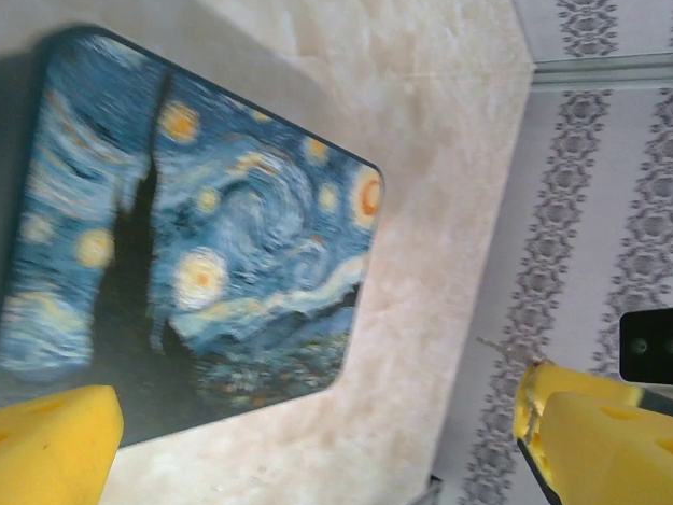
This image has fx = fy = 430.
how far apart the spot at pixel (186, 295) and the spot at pixel (261, 211)
I need it in inches. Leave out the unit. -> 1.7
Need the farther of the spot at pixel (464, 134) and the spot at pixel (298, 118) from the camera. -> spot at pixel (464, 134)
Check which of the spot at pixel (345, 80) and the spot at pixel (382, 438) is farther from the camera. -> spot at pixel (382, 438)
How far into the scene is the spot at pixel (186, 295), counting from the camera? I need it in inches. Leave out the unit. -> 5.9
Is the spot at pixel (261, 211) at a shallower depth than the spot at pixel (289, 397)? Return a boolean. -> true
What's the spatial distance between the spot at pixel (464, 134) and the spot at pixel (289, 397)? I need it in inches. Leave out the unit. -> 16.1
